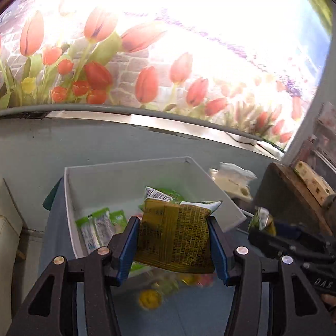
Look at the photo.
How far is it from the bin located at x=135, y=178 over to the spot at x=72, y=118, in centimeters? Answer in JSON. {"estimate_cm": 27.1}
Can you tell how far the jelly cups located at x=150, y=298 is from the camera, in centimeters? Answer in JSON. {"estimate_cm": 20.4}
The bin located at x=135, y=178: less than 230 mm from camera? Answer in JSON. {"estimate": false}
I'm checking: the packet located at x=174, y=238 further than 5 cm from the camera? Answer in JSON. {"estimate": true}
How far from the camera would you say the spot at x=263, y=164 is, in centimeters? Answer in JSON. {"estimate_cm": 66.7}
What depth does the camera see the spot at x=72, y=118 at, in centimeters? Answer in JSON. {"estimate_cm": 38.6}
